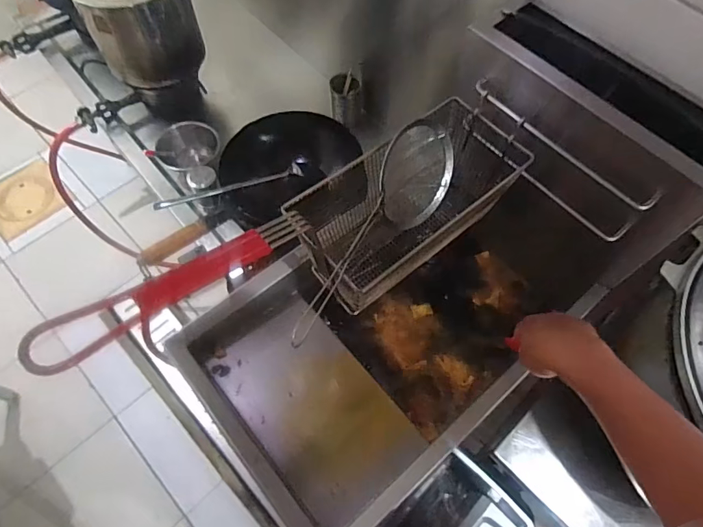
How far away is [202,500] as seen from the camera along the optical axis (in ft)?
4.834

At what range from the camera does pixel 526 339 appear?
0.533 metres

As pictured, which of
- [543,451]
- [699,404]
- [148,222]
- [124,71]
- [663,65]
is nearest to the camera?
[699,404]

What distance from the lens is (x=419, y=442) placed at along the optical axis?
0.710 metres

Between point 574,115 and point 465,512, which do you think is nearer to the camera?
point 574,115

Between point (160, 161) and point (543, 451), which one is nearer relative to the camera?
point (543, 451)

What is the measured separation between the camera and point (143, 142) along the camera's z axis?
4.165ft

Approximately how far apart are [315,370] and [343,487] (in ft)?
0.623

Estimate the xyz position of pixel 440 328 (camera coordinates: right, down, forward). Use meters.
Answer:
(0.178, 0.129, 0.873)

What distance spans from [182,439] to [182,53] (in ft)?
3.964

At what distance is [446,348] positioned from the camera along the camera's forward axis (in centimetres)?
86.2

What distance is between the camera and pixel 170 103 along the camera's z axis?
122.8 cm

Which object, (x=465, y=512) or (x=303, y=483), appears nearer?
(x=303, y=483)

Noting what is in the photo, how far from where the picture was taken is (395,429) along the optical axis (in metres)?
0.719

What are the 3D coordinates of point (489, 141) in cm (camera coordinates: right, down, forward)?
(22.3, -19.5, 71.1)

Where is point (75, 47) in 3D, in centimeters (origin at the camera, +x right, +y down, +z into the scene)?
(-88.2, -69.1, 148.0)

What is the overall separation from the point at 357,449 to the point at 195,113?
101.1 cm

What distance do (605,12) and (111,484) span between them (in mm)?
1853

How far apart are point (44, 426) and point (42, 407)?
0.211 feet

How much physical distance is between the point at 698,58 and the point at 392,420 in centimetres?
69.3

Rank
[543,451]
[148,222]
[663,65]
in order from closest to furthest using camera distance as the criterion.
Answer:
[663,65], [543,451], [148,222]

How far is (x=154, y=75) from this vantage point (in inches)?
45.72

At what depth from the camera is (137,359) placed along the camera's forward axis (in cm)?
161.7
